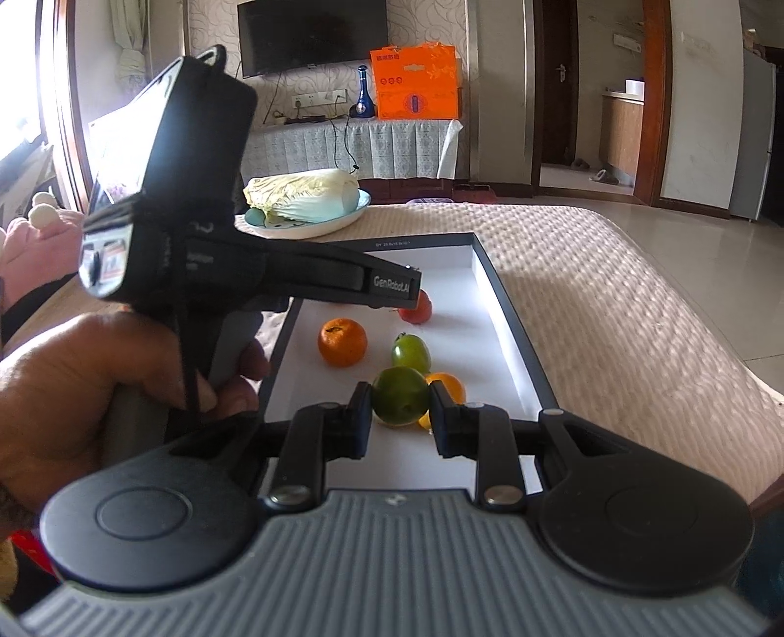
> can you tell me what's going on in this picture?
someone's hand is holding a black gripper over a table in a home, with some small round fruits on a white surface with a dark border and a cabbage on a plate further back.
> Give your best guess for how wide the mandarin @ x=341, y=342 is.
3.8cm
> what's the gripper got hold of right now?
a round green fruit
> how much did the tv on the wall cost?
i can't tell what it cost just from a photo.
